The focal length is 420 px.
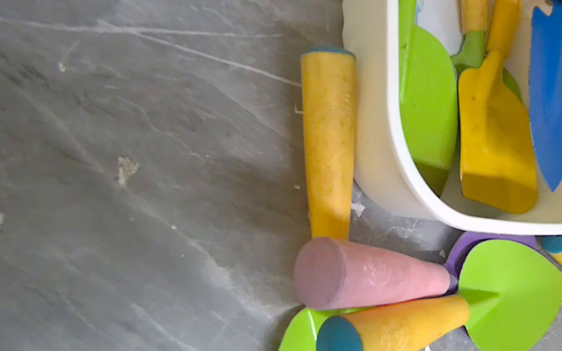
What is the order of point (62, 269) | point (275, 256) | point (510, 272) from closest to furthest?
point (62, 269)
point (275, 256)
point (510, 272)

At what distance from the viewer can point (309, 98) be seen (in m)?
0.196

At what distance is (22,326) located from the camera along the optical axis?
0.171 m

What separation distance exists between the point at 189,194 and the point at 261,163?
0.115 feet

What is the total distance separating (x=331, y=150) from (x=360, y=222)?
51 mm

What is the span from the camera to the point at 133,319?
182 millimetres

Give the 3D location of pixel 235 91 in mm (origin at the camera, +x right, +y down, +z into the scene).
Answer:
(-19, -36, 212)

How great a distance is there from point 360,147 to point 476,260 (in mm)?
114

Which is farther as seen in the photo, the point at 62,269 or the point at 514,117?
the point at 514,117

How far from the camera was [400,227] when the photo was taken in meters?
0.234

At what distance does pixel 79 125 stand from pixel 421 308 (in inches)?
6.33

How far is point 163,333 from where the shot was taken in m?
0.185

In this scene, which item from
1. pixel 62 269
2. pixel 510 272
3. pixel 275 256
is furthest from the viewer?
pixel 510 272

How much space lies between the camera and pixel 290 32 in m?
0.227

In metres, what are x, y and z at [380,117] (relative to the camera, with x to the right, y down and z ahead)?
(0.042, -0.023, 0.174)

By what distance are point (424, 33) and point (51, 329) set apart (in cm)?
22.5

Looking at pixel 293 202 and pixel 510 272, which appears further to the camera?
pixel 510 272

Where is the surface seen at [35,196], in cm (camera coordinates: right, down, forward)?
(-8.5, 0.9, 17.9)

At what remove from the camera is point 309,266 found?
0.157 meters

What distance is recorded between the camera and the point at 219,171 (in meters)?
0.203

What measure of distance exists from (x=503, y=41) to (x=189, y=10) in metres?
0.196

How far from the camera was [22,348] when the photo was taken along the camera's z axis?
170mm

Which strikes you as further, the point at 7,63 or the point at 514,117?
the point at 514,117
